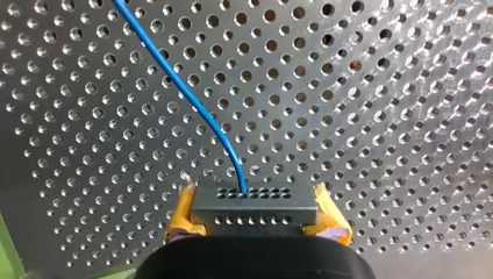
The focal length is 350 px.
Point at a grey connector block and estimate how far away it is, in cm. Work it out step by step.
Position in the image: (269, 212)
Endpoints: (192, 207), (316, 211)
Size in pixels = sqrt((316 - 192)**2 + (211 - 207)**2) = 124 px
Physical size ~ 4.3 cm
Depth = focal length * physical size / size in pixels = 350 * 4.3 / 124 = 12.1 cm
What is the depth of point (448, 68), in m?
0.258
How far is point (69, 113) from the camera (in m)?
0.283
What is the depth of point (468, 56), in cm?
25.6
